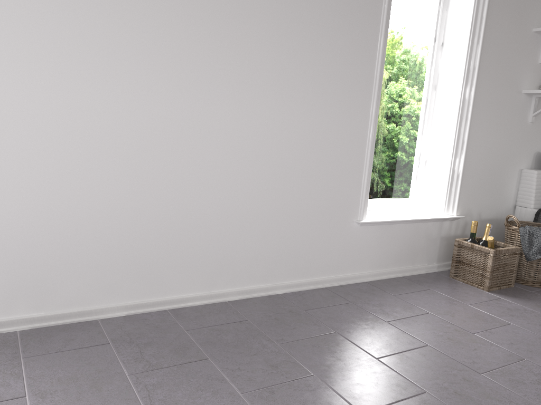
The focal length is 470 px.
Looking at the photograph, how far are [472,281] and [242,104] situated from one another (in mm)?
1808

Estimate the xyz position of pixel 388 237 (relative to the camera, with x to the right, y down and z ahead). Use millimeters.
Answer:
(718, 214, 2848)

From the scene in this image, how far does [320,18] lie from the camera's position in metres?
2.31

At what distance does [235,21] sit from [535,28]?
7.43ft

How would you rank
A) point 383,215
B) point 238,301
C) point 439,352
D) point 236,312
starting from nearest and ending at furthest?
point 439,352
point 236,312
point 238,301
point 383,215

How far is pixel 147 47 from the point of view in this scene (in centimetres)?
192

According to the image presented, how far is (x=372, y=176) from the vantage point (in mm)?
3056

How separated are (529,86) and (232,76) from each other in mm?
2317

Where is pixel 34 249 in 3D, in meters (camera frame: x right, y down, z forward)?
(-0.93, 0.19, 1.84)

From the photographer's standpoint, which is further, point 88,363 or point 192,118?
point 192,118

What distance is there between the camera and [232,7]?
6.79 feet

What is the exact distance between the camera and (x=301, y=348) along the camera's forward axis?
6.20ft

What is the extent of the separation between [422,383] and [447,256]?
164cm

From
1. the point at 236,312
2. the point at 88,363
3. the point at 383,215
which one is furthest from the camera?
the point at 383,215

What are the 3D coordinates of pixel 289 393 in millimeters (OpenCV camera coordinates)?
(65, 641, 1568)

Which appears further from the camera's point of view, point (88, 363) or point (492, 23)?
point (492, 23)

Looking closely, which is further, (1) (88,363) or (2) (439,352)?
(2) (439,352)

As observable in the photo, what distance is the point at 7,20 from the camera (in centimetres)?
165

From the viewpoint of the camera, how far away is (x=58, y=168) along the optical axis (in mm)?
1830

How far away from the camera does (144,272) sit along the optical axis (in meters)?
2.09

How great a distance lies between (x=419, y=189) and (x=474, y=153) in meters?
0.42

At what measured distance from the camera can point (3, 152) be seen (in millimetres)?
1723

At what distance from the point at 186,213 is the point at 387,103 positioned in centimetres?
158
